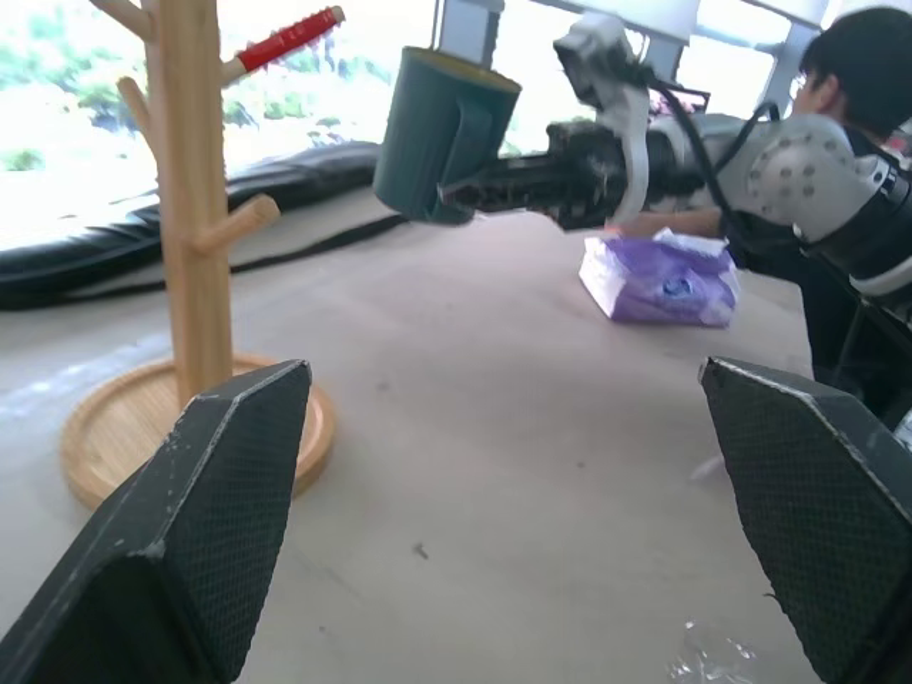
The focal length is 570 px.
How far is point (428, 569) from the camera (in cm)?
23.0
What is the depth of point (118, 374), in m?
0.317
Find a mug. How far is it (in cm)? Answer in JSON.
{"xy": [451, 110], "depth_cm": 32.3}
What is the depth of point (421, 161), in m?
0.341
